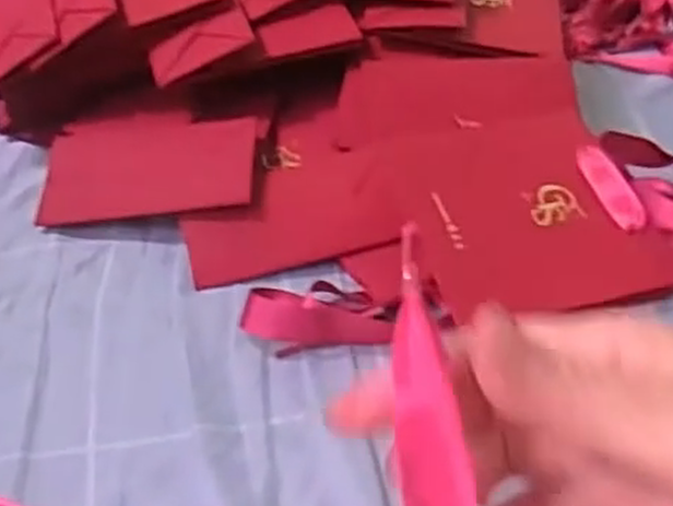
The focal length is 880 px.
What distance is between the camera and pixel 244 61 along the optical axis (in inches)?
22.87

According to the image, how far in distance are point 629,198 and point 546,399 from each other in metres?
0.355

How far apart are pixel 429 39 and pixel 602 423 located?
0.460 meters

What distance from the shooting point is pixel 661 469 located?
0.185 metres

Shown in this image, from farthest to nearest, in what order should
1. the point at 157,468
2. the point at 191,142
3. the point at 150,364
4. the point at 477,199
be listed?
the point at 191,142 → the point at 477,199 → the point at 150,364 → the point at 157,468

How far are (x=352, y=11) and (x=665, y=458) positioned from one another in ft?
1.571

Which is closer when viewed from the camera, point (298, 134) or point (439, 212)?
point (439, 212)

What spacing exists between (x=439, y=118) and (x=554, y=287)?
5.52 inches

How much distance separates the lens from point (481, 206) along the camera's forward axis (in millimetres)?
506

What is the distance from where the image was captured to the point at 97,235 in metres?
0.552

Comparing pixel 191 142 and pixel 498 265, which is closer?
pixel 498 265

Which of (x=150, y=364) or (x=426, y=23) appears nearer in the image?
(x=150, y=364)

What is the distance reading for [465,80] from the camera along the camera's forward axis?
1.896ft

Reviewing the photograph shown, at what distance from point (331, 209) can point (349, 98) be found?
0.318 ft

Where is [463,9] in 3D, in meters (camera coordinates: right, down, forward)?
(0.089, -0.170, 0.606)

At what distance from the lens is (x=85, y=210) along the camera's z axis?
0.560m

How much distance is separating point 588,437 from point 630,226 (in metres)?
0.341

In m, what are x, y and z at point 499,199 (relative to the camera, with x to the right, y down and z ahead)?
(0.096, -0.031, 0.510)

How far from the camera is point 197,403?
1.445 feet

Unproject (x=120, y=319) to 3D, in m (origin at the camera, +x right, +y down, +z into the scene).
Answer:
(-0.119, 0.037, 0.489)

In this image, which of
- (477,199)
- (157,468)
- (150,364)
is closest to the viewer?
(157,468)

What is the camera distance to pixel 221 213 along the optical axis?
0.532 m

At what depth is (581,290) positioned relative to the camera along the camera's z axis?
47.3 centimetres
